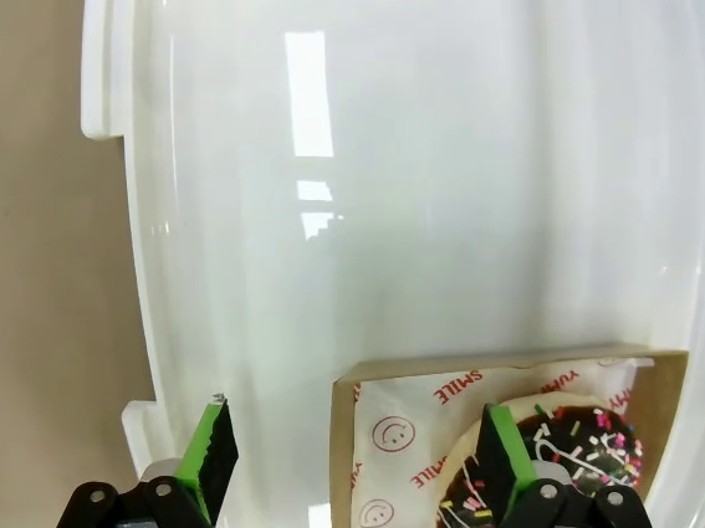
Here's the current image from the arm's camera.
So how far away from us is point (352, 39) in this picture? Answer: The camera is 146 millimetres from point (352, 39).
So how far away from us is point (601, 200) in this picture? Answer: The camera is 160 millimetres from point (601, 200).
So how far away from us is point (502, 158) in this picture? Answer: The camera is 157 millimetres from point (502, 158).
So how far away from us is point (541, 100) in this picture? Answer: The camera is 152 millimetres from point (541, 100).
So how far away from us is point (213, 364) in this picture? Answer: The camera is 169 millimetres from point (213, 364).
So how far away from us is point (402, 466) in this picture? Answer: The camera is 174 millimetres from point (402, 466).
